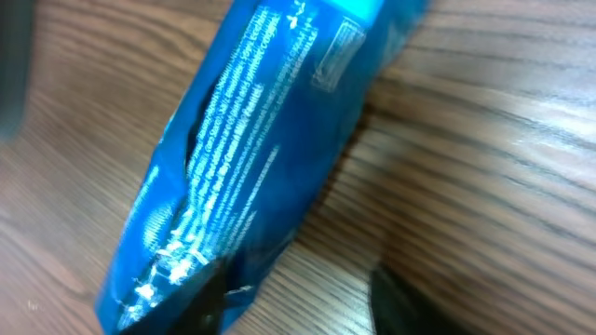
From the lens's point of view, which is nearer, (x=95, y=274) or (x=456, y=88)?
(x=456, y=88)

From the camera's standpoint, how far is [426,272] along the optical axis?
0.096 metres

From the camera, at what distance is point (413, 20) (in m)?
0.090

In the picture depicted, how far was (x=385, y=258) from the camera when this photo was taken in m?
0.101

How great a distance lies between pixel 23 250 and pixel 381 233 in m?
0.253

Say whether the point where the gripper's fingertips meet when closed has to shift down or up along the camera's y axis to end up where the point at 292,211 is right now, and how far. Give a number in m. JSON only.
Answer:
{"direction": "up", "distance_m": 0.022}

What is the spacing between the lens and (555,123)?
79 millimetres

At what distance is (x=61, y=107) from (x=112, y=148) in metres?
0.053

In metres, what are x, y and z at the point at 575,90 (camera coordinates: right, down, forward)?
(0.072, -0.019, 0.076)

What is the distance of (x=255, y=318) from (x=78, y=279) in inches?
5.18

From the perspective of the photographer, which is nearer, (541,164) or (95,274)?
(541,164)

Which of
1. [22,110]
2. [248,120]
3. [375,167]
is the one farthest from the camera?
[22,110]

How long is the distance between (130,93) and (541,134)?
6.58 inches

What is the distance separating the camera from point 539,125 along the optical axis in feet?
0.263

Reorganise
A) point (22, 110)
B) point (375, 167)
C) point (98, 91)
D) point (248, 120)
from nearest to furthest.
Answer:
1. point (248, 120)
2. point (375, 167)
3. point (98, 91)
4. point (22, 110)

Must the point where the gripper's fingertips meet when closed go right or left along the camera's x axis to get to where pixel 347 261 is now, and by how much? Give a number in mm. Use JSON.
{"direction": "right", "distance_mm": 19}

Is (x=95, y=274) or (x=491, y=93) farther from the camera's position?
(x=95, y=274)

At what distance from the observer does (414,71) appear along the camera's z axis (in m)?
0.093

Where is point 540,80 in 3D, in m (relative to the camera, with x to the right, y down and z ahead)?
(0.065, -0.023, 0.079)

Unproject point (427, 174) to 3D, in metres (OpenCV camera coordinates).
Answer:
(0.041, 0.003, 0.093)

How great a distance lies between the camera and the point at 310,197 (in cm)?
9.1

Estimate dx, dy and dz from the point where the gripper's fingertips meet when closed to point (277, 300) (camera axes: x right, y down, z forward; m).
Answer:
(-0.007, 0.019, 0.027)

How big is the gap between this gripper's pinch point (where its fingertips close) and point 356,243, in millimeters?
25

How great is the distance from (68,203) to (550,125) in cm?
23.5

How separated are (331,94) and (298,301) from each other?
81 millimetres

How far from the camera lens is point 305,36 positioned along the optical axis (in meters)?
0.071

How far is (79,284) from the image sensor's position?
18.5 centimetres
